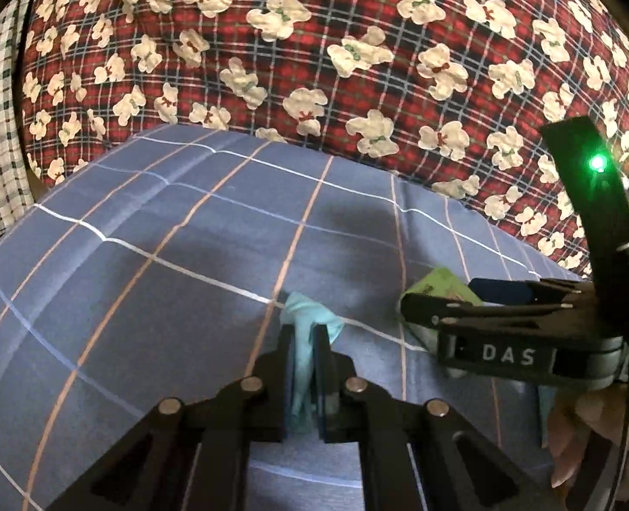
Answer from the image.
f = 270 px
Q1. depth of the spot at 283,130 relative to the spot at 266,46, how much more
A1. 98 mm.

Q2. distance camera the green pack near 439,284
A2. 165 mm.

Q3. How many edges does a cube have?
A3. Twelve edges

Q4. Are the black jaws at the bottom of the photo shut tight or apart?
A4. They're slightly apart, with some light blue material between them.

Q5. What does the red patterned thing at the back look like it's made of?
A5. It looks like it's made of fabric.

Q6. Please compute the straight-line distance between the blue checked table cover near 161,248 and the spot near 309,317.
A6. 117 mm.

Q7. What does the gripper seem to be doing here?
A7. Picking up a light blue item

Q8. The spot at 437,434 closer than the blue checked table cover near 161,248?
A8. Yes.

